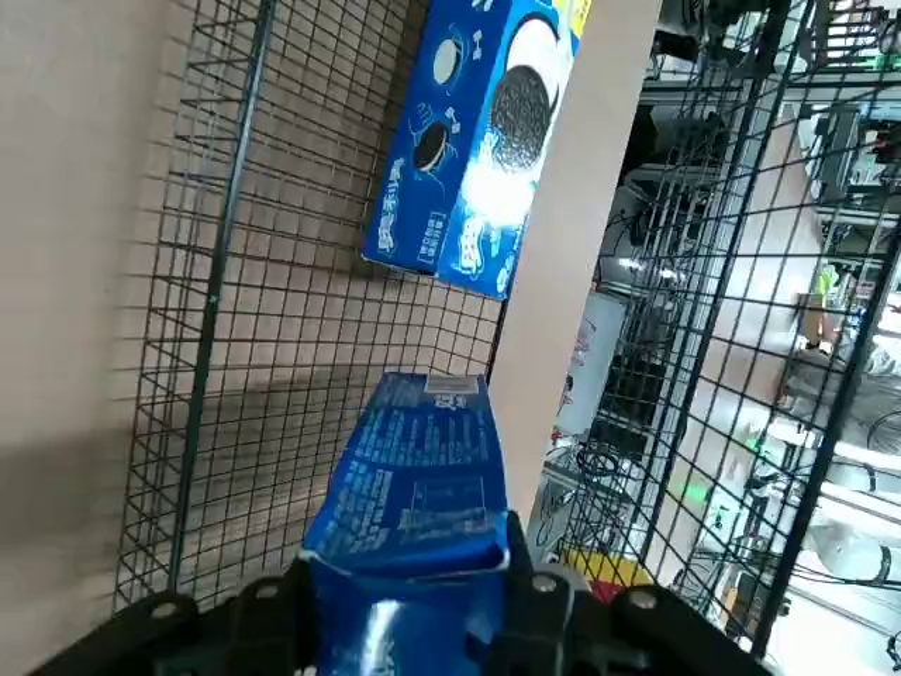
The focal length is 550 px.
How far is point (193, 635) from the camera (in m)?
0.100
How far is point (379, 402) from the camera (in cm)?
23.2
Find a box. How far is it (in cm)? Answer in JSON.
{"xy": [493, 66], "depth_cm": 24.1}
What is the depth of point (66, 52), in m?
0.171
